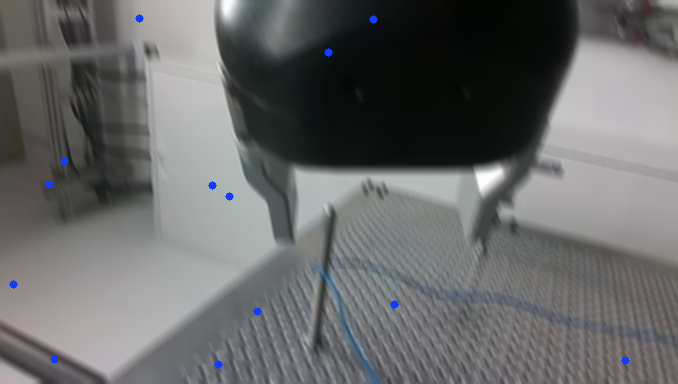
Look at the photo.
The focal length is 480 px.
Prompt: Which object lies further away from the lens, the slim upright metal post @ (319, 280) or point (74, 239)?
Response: Point (74, 239).

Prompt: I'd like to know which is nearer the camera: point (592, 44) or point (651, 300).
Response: Point (651, 300).

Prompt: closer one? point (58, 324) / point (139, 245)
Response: Point (58, 324).

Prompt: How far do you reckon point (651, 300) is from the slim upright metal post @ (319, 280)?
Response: 0.49 m.

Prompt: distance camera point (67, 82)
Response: 1.92 m.

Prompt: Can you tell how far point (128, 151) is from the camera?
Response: 2.10 m.

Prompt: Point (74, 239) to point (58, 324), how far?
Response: 0.53 m.

